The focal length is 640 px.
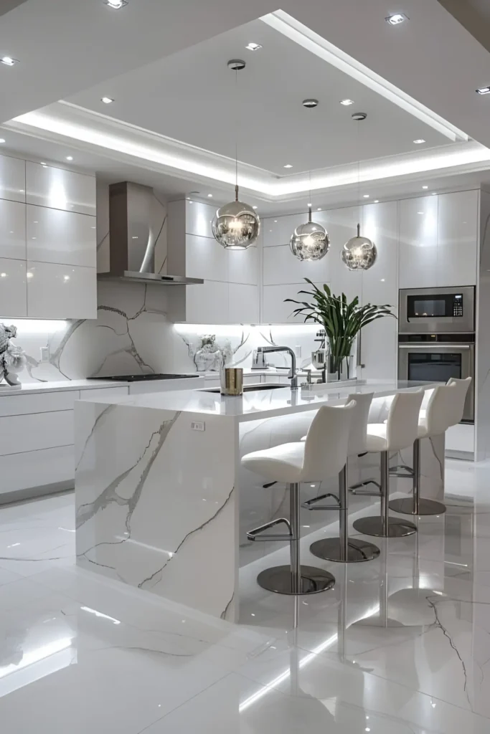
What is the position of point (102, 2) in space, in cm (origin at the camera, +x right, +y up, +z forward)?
(-56, 144, 251)

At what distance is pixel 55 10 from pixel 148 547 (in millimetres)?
2410

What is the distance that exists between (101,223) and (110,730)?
4.79 m

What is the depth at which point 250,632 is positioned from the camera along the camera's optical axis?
271cm

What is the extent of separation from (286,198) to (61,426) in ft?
11.2

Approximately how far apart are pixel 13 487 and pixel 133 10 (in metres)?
3.37

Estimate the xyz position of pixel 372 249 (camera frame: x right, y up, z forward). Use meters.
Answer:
(0.96, 0.88, 4.80)

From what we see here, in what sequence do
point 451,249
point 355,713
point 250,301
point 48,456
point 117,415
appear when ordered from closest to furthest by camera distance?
point 355,713 → point 117,415 → point 48,456 → point 451,249 → point 250,301

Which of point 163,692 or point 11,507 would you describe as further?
point 11,507

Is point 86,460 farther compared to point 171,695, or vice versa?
point 86,460

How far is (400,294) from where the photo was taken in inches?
258

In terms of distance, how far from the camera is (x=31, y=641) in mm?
2607

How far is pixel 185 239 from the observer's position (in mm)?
6547

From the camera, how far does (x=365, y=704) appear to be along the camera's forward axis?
216cm

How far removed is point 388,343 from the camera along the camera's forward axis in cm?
665

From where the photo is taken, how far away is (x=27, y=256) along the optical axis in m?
5.05

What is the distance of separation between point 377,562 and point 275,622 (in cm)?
96

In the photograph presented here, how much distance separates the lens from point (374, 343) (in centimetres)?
673

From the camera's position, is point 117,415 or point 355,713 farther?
point 117,415

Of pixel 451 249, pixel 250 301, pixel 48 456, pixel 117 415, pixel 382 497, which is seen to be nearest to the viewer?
pixel 117 415

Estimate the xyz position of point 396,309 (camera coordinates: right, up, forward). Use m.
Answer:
(1.56, 0.59, 6.56)

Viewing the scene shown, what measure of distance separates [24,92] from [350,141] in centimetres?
281

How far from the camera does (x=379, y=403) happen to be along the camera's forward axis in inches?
191
